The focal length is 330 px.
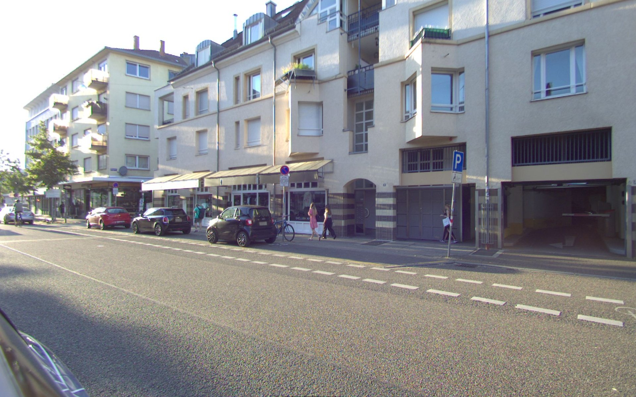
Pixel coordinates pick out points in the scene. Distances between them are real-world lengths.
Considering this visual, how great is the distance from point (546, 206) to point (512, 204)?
6.62 m

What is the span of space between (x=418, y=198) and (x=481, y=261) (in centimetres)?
557

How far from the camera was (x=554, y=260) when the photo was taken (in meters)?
9.18

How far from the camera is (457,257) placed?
990 cm

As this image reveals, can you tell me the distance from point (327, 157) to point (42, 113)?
5204 centimetres

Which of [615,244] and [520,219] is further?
[520,219]

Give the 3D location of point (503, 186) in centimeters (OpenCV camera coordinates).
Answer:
(656, -36, 1142)

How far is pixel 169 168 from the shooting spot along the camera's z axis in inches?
984

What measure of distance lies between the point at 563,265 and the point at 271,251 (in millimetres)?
8609

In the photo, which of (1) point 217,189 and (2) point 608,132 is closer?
(2) point 608,132

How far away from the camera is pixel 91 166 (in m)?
34.9

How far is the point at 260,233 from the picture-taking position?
1273 centimetres

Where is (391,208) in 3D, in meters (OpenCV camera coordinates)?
(3.28, 0.47, 13.89)

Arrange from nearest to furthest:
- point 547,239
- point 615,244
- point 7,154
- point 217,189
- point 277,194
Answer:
point 615,244, point 547,239, point 277,194, point 217,189, point 7,154

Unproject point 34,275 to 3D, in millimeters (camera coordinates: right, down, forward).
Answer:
(-5699, 1563, 6763)

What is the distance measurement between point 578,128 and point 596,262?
399 cm

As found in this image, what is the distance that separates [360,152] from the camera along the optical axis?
17.1 meters

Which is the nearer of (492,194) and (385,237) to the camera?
(492,194)

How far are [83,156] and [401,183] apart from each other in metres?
37.0

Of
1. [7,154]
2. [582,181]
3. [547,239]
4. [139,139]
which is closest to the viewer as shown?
[582,181]

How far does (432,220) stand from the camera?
14.2 meters

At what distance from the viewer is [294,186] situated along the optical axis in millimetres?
17351

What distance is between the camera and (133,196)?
33394 mm
